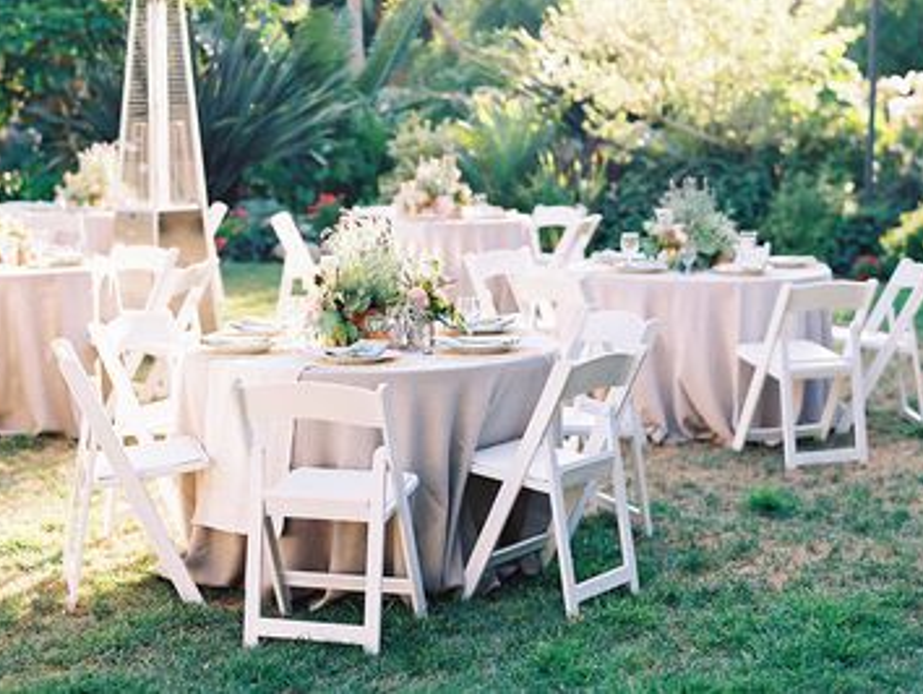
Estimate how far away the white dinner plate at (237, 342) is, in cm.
577.7
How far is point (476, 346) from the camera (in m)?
5.65
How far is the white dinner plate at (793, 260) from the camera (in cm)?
885.2
